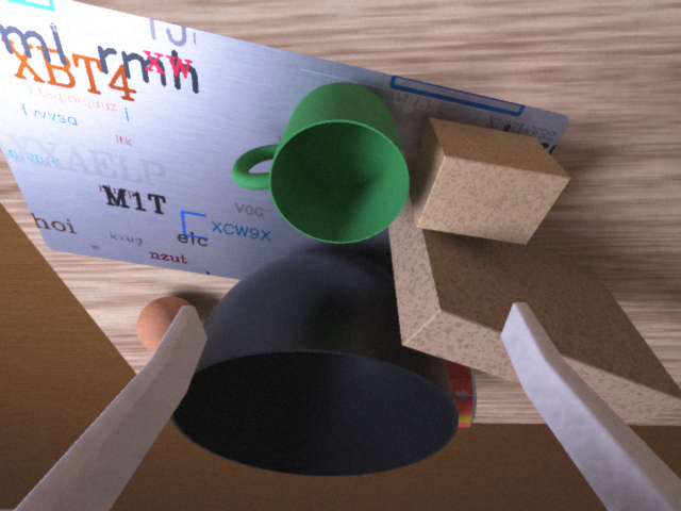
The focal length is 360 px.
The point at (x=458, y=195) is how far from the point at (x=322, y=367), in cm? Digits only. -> 28.9
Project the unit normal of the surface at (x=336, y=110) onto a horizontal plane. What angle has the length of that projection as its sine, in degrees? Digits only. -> 89
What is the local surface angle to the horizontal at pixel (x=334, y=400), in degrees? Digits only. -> 75
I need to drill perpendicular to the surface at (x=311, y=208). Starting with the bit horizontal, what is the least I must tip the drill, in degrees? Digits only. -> 1
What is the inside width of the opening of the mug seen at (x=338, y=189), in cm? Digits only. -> 7.7
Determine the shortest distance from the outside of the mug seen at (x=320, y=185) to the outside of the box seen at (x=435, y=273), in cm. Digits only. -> 2.5
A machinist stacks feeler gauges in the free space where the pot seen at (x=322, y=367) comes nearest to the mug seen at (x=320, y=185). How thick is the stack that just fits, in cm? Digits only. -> 3.9
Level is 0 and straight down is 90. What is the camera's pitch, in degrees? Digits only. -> 48
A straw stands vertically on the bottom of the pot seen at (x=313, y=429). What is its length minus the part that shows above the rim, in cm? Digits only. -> 11.9
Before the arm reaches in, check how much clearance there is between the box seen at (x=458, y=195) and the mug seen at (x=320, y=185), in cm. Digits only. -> 1.6
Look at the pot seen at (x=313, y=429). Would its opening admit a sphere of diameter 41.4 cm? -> no
